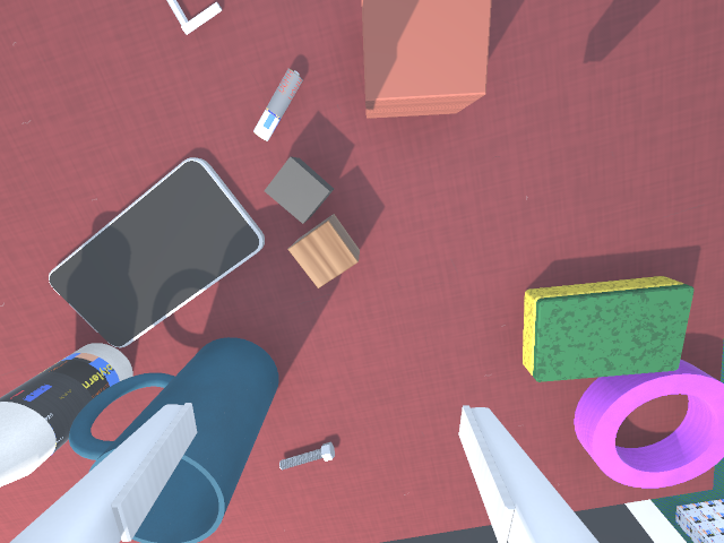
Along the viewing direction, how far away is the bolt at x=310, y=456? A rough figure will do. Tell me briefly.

Somewhere near 11 inches.

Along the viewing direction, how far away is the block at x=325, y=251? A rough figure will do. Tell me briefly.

Somewhere near 8 inches.

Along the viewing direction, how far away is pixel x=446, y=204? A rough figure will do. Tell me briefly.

Somewhere near 9 inches.

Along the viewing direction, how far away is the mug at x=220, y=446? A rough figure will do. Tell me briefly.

Somewhere near 7 inches.

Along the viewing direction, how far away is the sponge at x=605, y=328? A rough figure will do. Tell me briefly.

Somewhere near 9 inches.

